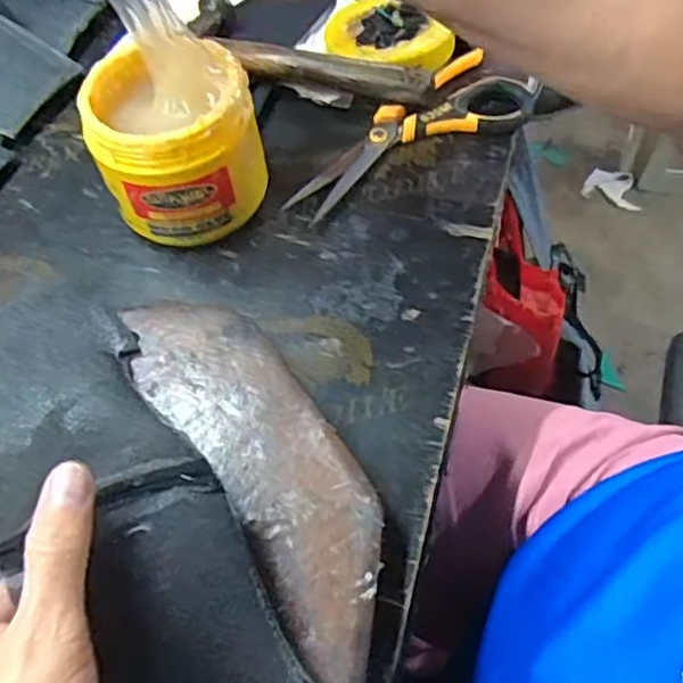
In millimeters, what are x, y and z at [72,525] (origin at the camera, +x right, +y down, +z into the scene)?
(-94, 64, 247)

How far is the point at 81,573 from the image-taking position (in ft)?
0.797

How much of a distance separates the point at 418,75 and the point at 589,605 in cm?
33.2

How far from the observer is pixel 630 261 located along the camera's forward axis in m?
1.290

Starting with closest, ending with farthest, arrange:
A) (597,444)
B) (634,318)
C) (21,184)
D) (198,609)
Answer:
(198,609) → (597,444) → (21,184) → (634,318)

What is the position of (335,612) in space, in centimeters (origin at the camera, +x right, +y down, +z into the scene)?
(-0.3, 11.4, 29.9)

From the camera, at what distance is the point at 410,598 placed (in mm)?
323

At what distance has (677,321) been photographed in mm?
1248

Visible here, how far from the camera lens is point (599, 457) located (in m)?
0.423

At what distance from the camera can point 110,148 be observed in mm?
378

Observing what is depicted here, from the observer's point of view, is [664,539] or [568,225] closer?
[664,539]

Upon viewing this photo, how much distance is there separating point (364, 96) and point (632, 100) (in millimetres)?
212

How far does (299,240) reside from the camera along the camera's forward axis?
43.8 centimetres

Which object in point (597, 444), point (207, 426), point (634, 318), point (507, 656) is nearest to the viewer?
point (507, 656)

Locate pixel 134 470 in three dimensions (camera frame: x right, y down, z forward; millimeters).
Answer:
(-84, 53, 289)

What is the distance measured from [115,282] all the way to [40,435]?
0.411 feet

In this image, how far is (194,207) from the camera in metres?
0.405

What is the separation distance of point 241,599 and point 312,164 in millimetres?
291

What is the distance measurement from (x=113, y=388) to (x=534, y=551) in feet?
0.779

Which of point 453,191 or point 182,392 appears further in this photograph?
point 453,191

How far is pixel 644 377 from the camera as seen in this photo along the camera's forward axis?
46.20 inches

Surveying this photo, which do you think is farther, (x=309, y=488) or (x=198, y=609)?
(x=309, y=488)

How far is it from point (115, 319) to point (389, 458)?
0.166 m
